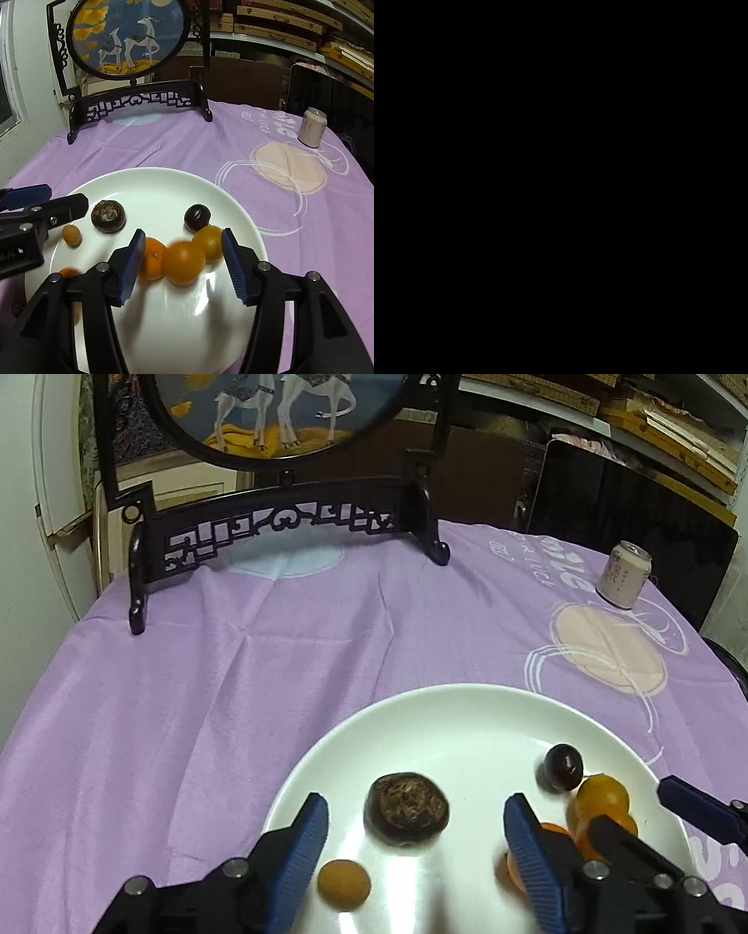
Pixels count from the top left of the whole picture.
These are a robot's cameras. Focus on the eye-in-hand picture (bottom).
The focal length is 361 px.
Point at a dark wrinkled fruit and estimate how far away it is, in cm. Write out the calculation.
Pixel: (407, 812)
Opposite edges: (364, 808), (448, 808)
Span in the image = 448 − 364 = 84 px
Real span ≈ 4.4 cm
Depth = focal length × real span ÷ span in the image = 361 × 4.4 ÷ 84 = 18.9 cm
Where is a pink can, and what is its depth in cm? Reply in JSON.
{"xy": [625, 572], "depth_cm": 41.3}
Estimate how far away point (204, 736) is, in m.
0.21
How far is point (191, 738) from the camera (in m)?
0.21
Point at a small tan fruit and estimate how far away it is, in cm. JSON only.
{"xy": [344, 884], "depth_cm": 14.9}
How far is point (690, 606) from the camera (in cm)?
117.2
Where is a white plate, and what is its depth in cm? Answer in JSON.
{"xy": [461, 716], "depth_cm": 23.3}
